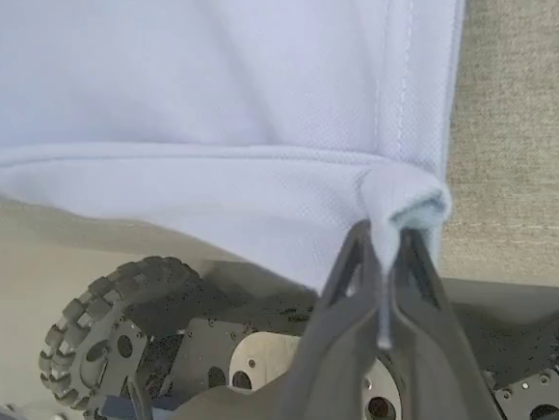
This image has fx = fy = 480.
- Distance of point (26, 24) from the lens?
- Approximately 0.200 metres
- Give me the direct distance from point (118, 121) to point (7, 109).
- Approximately 0.061 metres
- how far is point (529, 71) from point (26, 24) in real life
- Approximately 0.187 metres
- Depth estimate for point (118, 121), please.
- Approximately 0.181 metres
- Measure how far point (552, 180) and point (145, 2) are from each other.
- Approximately 0.143 metres
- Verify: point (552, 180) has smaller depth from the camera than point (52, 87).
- Yes
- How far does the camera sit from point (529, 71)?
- Approximately 0.114 metres
